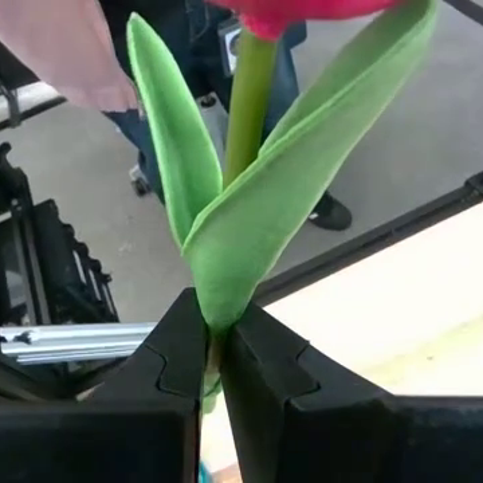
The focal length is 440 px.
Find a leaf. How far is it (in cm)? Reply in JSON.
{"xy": [187, 158], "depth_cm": 9.3}
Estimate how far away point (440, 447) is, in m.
0.035
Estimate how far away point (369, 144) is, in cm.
154.8
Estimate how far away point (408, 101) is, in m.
1.617
